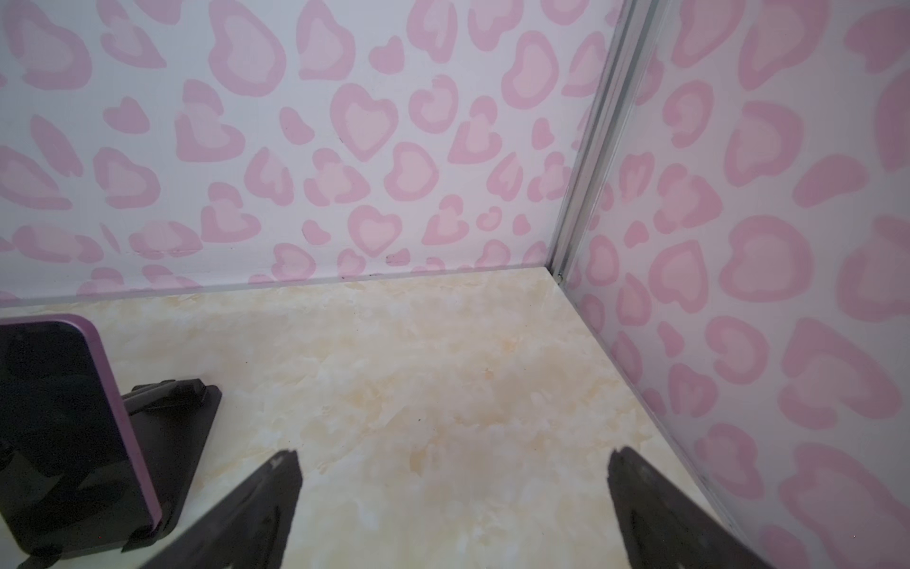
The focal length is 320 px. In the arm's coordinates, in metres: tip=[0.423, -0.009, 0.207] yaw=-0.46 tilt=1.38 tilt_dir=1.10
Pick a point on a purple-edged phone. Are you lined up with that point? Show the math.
Purple-edged phone: at (77, 490)
Spot straight below the gripper: below the image
Error right in the image ≈ -0.217 m
Error up in the image ≈ 0.040 m
Image right, in the arm's axes = (cos(yaw), sin(yaw)) = (cos(-0.46), sin(-0.46)) = (0.896, -0.444)
Image up, in the arm's axes = (-sin(yaw), cos(yaw)) = (0.444, 0.896)
Move = error right × image right + error up × image up = -0.217 × (0.896, -0.444) + 0.040 × (0.444, 0.896) = (-0.177, 0.132) m
Target = tip + move = (0.423, -0.009) + (-0.177, 0.132) = (0.246, 0.123) m
Distance to move = √((-0.177)² + 0.132²) = 0.221 m
Lined up (within 0.02 m)? 0.221 ≥ 0.02, so no
